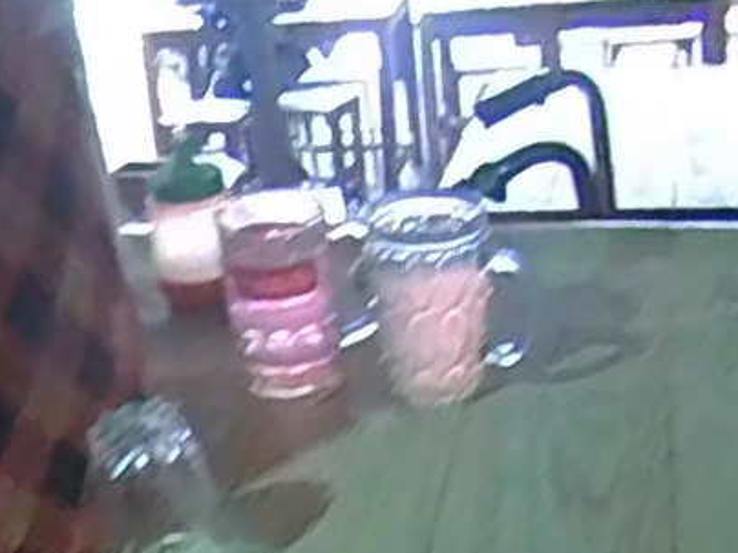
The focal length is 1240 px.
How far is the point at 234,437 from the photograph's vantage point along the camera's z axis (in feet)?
2.655

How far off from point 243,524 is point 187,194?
344mm

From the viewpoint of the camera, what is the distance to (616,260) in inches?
39.01

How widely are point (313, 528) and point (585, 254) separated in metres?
0.399

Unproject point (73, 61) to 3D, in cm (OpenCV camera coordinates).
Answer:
(-15.6, -11.4, 65.0)

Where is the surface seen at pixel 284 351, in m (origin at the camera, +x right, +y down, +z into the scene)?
(-0.056, 0.049, 0.813)

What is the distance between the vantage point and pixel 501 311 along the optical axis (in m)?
0.902

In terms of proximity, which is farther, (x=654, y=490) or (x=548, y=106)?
(x=548, y=106)

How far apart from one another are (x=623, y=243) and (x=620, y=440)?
29.2 centimetres

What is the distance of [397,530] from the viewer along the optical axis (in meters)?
0.687

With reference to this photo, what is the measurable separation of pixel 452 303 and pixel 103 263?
0.215 m

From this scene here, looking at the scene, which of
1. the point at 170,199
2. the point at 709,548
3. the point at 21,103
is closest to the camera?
the point at 21,103

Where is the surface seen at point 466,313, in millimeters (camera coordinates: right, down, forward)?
(59, 22, 766)

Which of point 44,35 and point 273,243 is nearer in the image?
point 44,35

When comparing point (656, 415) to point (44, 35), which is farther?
point (656, 415)

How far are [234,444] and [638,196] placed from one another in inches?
74.55

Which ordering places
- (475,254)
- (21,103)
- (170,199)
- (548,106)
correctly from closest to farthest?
(21,103) → (475,254) → (170,199) → (548,106)

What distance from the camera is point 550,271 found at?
0.982 metres

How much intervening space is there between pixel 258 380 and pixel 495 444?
6.40 inches

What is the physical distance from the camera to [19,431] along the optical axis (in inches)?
24.46

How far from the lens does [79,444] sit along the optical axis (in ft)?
2.135

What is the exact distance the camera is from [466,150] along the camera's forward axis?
1882 millimetres

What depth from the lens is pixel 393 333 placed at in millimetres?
793
